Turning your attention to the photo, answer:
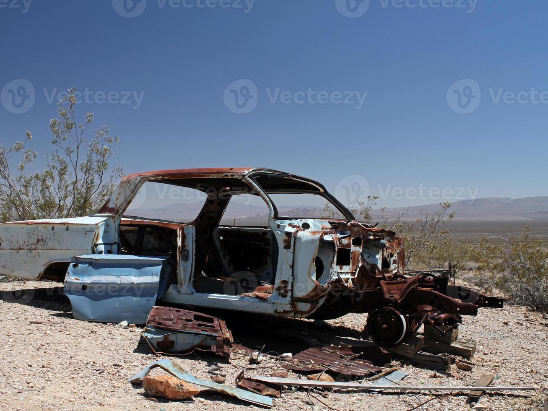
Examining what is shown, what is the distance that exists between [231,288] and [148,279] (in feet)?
4.18

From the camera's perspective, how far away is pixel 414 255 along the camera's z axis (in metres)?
12.1

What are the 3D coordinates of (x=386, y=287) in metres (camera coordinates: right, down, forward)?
(1.24, 0.90, 4.91)

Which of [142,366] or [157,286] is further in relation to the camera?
[157,286]

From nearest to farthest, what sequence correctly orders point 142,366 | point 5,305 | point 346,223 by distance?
1. point 142,366
2. point 346,223
3. point 5,305

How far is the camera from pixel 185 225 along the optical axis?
5.25 meters

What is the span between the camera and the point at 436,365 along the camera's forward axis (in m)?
4.74

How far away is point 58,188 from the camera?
11.2 m

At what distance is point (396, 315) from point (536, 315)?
442 cm

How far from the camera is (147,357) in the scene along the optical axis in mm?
4250

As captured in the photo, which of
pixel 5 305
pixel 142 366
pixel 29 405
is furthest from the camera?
pixel 5 305

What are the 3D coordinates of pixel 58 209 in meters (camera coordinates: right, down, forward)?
(-5.36, 0.11, 11.04)

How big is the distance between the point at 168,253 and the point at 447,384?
3.75 meters

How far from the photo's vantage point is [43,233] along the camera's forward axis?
19.3 ft

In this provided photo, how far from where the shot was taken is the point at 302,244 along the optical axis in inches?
185

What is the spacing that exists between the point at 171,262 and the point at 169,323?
1.38 metres

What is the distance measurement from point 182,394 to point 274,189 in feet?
12.8

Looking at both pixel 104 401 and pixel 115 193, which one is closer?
pixel 104 401

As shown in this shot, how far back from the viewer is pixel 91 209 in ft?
37.5

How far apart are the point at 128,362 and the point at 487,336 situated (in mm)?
4869

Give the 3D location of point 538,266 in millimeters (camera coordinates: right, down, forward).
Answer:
(4993, 1159, 8472)

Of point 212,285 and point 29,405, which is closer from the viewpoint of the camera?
point 29,405

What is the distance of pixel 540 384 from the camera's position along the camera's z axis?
14.3ft
